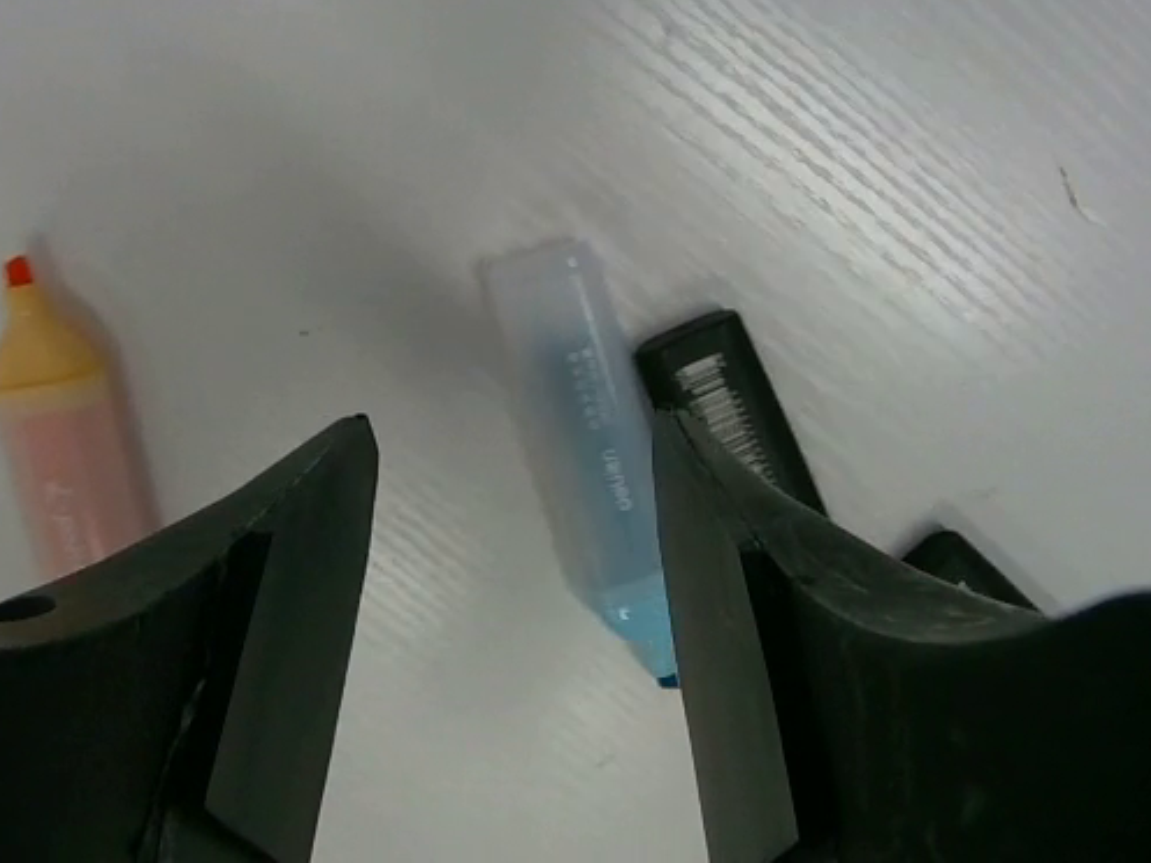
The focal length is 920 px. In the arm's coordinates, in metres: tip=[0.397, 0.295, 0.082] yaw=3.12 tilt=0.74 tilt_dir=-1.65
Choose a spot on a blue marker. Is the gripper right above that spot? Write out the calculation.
Blue marker: at (578, 400)
Where the gripper would land: (509, 371)
Error right in the picture ~ 0.014 m
Error up in the picture ~ -0.005 m
Picture right, in the arm's axes = (cos(yaw), sin(yaw)) = (cos(3.12), sin(3.12)) = (-1.000, 0.022)
Picture up, in the arm's axes = (-sin(yaw), cos(yaw)) = (-0.022, -1.000)
Move = error right * picture right + error up * picture up = 0.014 * (-1.000, 0.022) + (-0.005) * (-0.022, -1.000) = (-0.014, 0.005) m
Goal = tip + move = (0.397, 0.295) + (-0.014, 0.005) = (0.383, 0.300) m
Length of the move = sqrt((-0.014)**2 + 0.005**2) = 0.015 m
Lined up (within 0.02 m)? 0.015 < 0.02, so yes
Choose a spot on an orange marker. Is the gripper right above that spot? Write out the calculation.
Orange marker: at (84, 502)
Where the gripper would land: (509, 371)
Error right in the picture ~ -0.089 m
Error up in the picture ~ -0.024 m
Picture right, in the arm's axes = (cos(yaw), sin(yaw)) = (cos(3.12), sin(3.12)) = (-1.000, 0.022)
Picture up, in the arm's axes = (-sin(yaw), cos(yaw)) = (-0.022, -1.000)
Move = error right * picture right + error up * picture up = -0.089 * (-1.000, 0.022) + (-0.024) * (-0.022, -1.000) = (0.090, 0.022) m
Goal = tip + move = (0.397, 0.295) + (0.090, 0.022) = (0.487, 0.317) m
Length of the move = sqrt(0.090**2 + 0.022**2) = 0.093 m
Lined up (within 0.02 m)? 0.093 >= 0.02, so no
